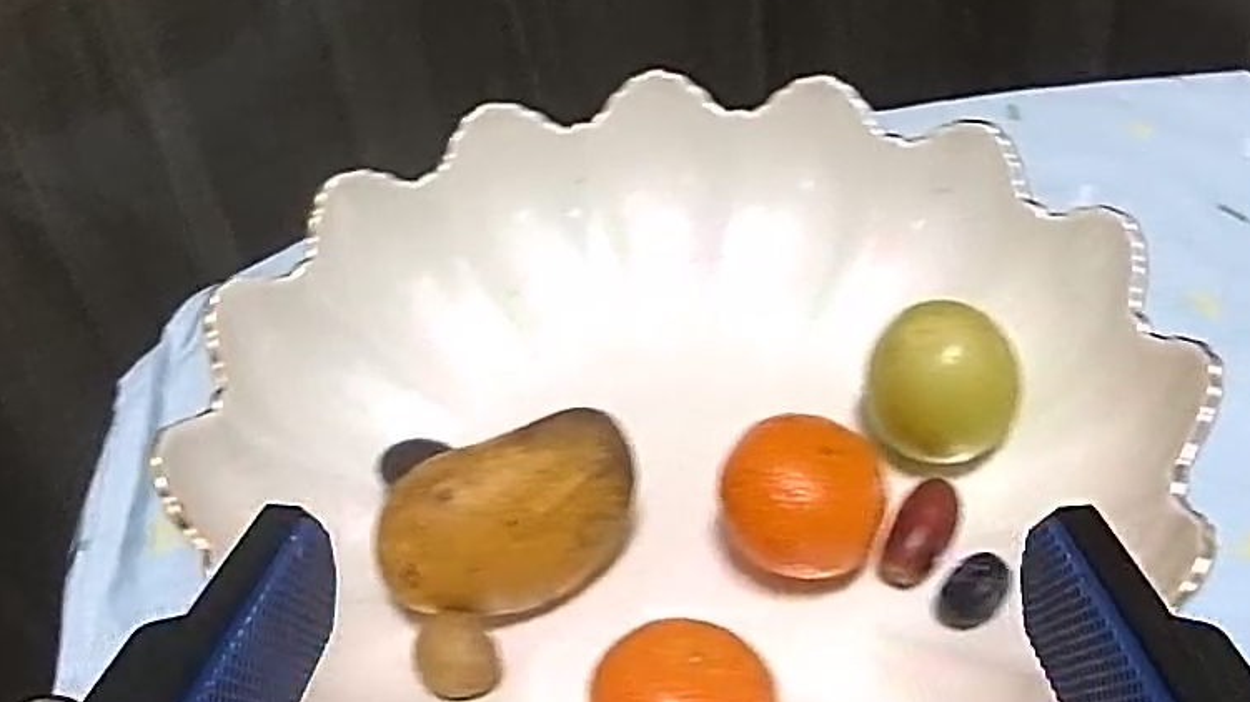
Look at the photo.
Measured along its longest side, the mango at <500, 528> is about 0.072 metres.
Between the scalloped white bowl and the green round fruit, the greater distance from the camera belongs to the scalloped white bowl.
